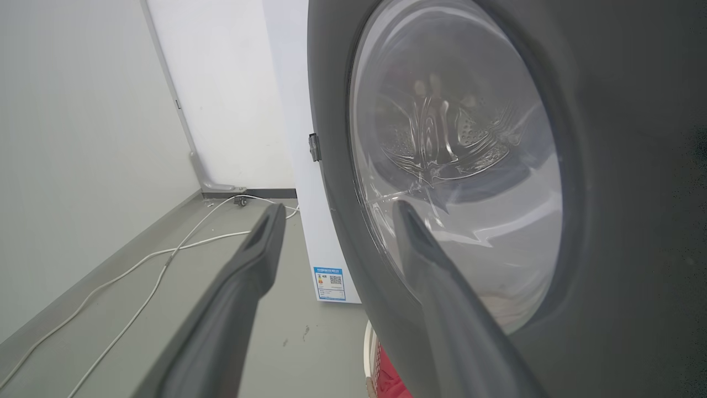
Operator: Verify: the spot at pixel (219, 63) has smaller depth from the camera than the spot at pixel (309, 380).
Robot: No
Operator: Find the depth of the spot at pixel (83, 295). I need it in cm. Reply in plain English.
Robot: The camera is 80.1 cm from the spot at pixel (83, 295).
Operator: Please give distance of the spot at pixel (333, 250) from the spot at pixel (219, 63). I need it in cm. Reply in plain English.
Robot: Roughly 87.5 cm in a straight line.
